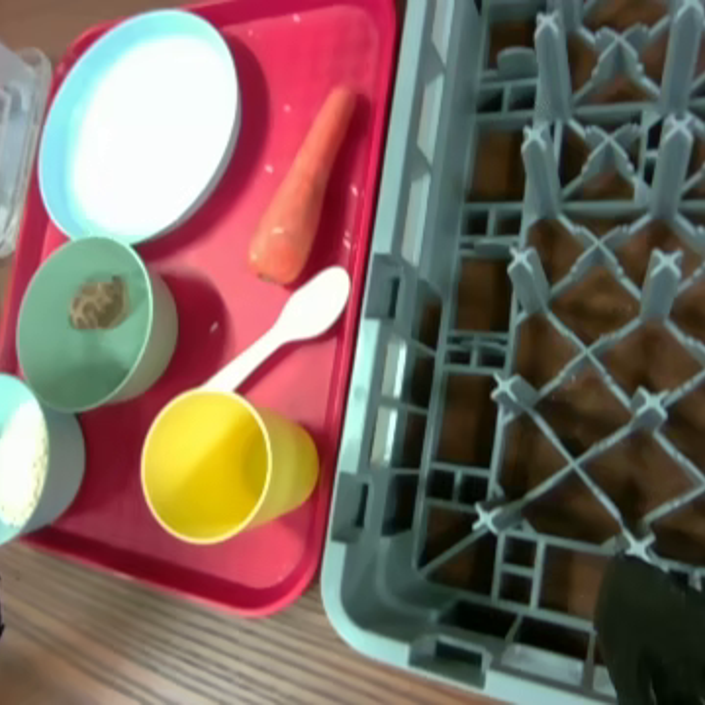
Compared with panning right, does panning the camera left carry more or less chance of the yellow cup blocking the middle of the view?
More

Pulling the yellow cup to centre it in the picture: is the leading edge its right or left side?
Right

If your eyes travel down the frame, which of the yellow cup or the orange carrot is the final one they meet?
The yellow cup

